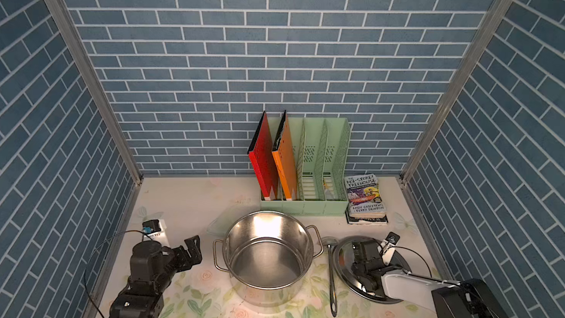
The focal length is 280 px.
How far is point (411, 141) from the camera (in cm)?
113.8
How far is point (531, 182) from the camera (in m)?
0.693
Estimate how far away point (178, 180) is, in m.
1.217
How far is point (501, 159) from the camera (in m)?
0.779
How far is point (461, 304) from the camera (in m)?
0.468
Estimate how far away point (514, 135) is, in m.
0.743
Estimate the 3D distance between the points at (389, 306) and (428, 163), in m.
0.604
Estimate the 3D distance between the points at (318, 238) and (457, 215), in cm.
51.4
